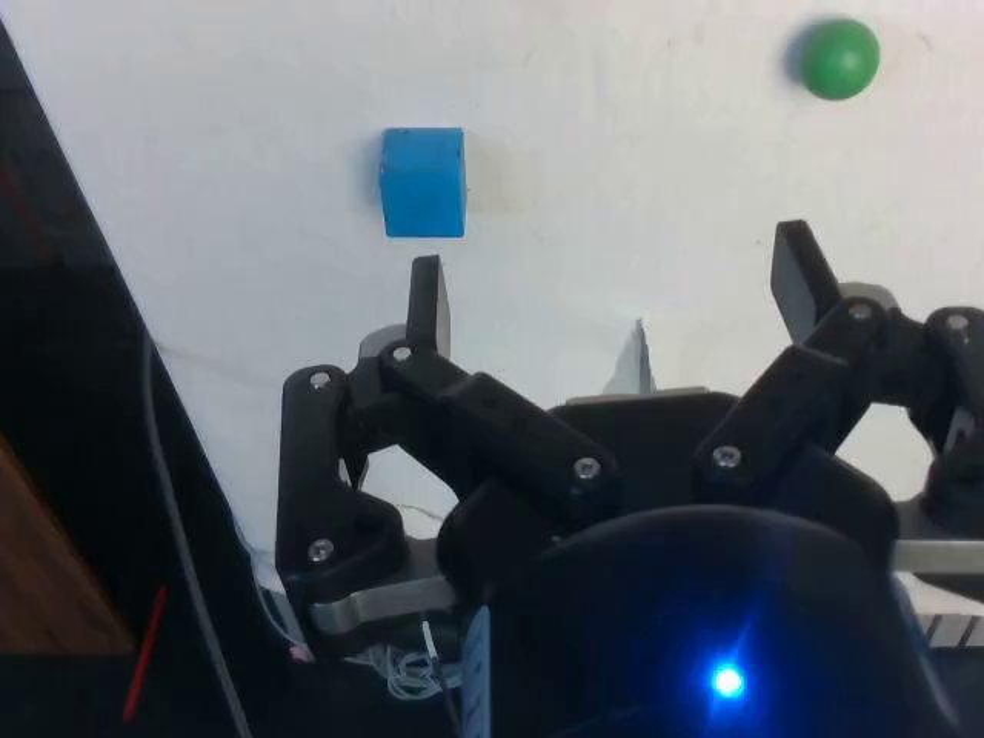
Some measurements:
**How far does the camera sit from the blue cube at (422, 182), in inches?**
22

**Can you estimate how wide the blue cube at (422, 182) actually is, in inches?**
2

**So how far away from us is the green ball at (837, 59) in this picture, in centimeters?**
52

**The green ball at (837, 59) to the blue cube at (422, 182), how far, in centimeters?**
24

